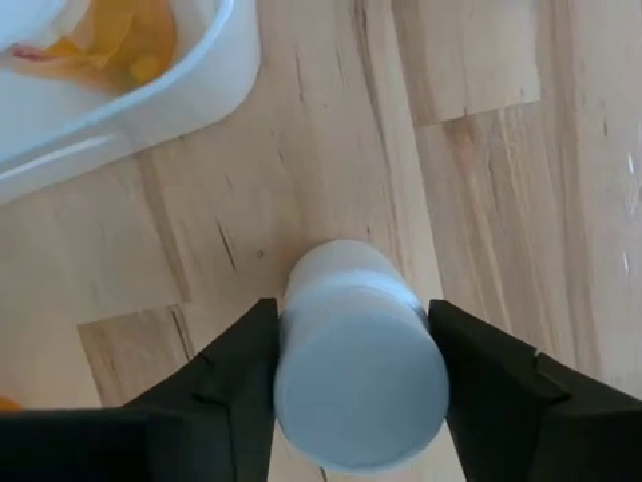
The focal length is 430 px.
nearer the camera? the point at (368, 442) or the point at (335, 253)
Reply in plain English.

Should be the point at (368, 442).

Distance of the point at (598, 50) relative to the bottle @ (361, 350)? Reply in plain English.

Best guess: 0.132 meters.

In this image, is the bottle @ (361, 350) over 0.05 meters away from the camera?

Yes

Estimate the camera's range to the point at (421, 315). Reply in plain English.

I'd estimate 0.098 meters.

